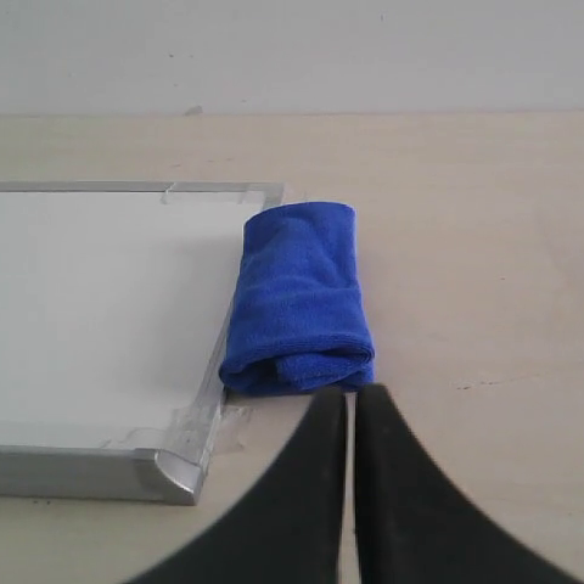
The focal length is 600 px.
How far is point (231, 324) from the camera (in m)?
0.360
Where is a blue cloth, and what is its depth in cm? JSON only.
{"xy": [298, 340], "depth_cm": 32.8}
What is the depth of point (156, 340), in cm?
38.6
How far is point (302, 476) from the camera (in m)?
0.082
